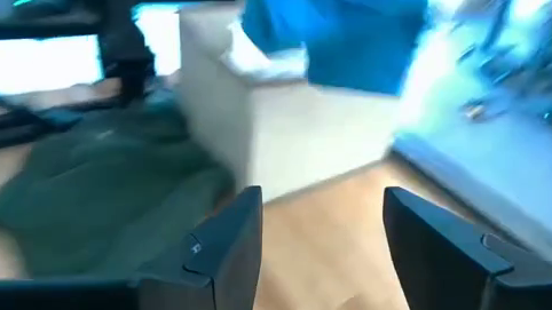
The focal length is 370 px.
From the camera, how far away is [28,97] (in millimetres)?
745

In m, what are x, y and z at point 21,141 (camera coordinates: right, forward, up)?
(-0.422, 0.631, 0.023)

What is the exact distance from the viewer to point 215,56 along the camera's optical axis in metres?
0.504

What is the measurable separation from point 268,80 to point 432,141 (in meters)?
2.268

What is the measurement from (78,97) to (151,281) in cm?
82.9

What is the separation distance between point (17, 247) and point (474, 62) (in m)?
4.034

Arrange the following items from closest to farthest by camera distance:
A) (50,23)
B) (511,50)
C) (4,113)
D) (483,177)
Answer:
(4,113), (50,23), (483,177), (511,50)

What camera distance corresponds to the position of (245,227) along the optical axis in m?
0.078

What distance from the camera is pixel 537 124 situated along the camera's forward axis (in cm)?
275.9

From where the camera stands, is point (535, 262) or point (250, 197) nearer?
point (535, 262)

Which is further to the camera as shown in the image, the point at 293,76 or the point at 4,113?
the point at 4,113

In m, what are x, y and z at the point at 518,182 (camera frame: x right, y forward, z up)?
(1.448, 2.140, -0.165)

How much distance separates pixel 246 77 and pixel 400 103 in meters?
0.286

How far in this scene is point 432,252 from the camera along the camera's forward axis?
7.7 centimetres

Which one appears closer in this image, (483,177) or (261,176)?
(261,176)

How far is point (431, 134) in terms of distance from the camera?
8.203 ft

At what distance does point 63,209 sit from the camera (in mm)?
489

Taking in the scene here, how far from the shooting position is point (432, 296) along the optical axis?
0.078 meters

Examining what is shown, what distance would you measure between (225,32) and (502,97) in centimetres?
316.7

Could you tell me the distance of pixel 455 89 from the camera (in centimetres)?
312.5

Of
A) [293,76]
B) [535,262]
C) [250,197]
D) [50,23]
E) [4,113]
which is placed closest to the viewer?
[535,262]

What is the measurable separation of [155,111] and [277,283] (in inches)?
14.92

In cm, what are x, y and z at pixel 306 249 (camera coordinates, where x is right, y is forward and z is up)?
(4.1, 49.9, -12.6)
